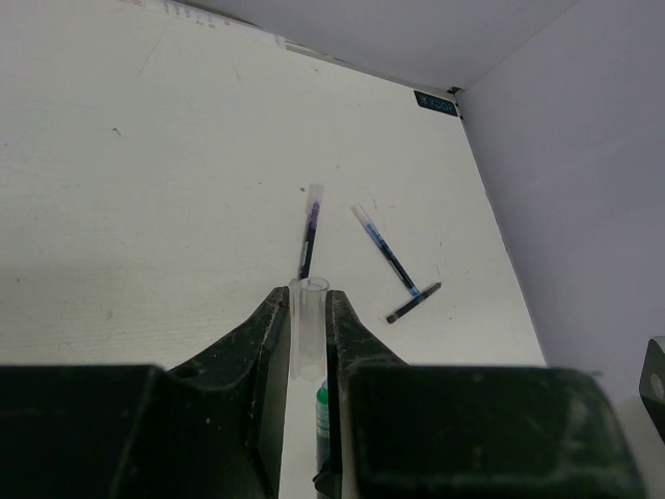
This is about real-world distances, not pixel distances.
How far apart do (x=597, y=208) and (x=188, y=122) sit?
2.003ft

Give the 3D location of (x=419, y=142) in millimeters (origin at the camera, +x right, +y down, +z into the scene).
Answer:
(153, -179, 660)

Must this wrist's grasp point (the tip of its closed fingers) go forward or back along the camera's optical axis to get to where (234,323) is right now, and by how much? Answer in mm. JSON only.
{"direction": "forward", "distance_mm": 242}

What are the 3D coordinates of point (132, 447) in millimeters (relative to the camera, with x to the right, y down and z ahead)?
(-17, 17, 36)

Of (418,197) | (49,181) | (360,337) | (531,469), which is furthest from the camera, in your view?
(418,197)

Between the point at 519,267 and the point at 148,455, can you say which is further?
the point at 519,267

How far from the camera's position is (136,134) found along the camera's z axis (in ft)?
1.318

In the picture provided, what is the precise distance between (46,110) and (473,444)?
0.447 meters

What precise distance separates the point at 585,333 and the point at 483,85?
484 millimetres

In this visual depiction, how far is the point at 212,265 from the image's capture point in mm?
399

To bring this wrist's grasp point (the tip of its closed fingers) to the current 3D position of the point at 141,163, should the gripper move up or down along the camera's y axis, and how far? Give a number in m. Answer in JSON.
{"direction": "up", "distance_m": 0.104}

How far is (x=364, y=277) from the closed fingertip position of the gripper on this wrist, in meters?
0.354

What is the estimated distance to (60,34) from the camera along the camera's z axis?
39.4 cm

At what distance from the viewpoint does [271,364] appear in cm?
9.1

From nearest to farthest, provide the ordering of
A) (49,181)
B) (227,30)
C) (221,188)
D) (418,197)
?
(49,181) → (221,188) → (227,30) → (418,197)

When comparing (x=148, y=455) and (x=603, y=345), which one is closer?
(x=148, y=455)

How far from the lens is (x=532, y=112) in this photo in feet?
2.327

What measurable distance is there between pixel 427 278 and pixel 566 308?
292mm

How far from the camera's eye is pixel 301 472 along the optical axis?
1.238 ft

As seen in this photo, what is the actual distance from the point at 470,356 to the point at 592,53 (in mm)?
509

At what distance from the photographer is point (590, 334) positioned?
64.6 centimetres

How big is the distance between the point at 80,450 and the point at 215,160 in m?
0.438

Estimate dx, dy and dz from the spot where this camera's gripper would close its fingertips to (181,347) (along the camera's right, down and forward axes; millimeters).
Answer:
(-121, 66, 208)

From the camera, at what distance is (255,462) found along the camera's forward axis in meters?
0.074

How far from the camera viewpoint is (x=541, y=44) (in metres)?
0.692

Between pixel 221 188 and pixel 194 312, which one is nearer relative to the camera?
pixel 194 312

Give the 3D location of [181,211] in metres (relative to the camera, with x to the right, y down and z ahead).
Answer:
(-0.141, -0.041, 0.401)
